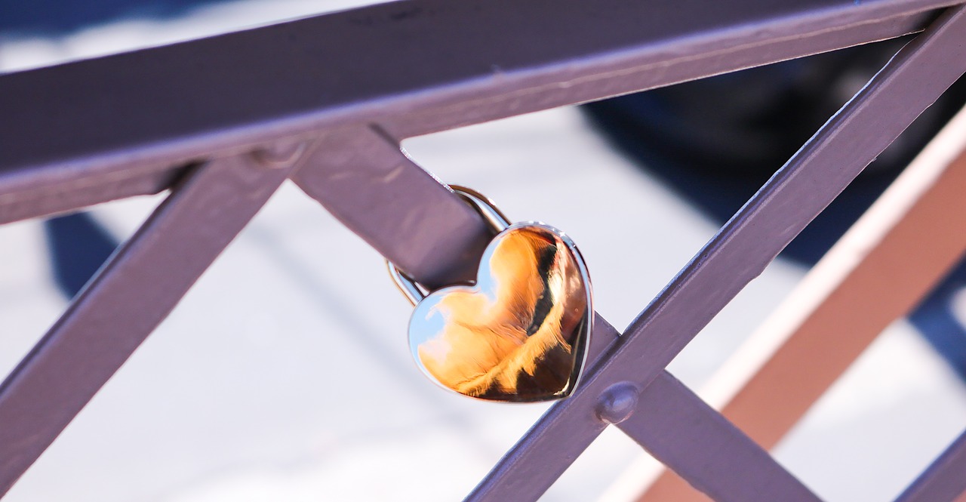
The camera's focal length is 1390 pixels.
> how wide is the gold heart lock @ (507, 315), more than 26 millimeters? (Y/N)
Y
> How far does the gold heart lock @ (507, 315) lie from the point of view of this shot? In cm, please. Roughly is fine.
36 centimeters
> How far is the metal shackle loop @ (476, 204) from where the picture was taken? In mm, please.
363 millimeters
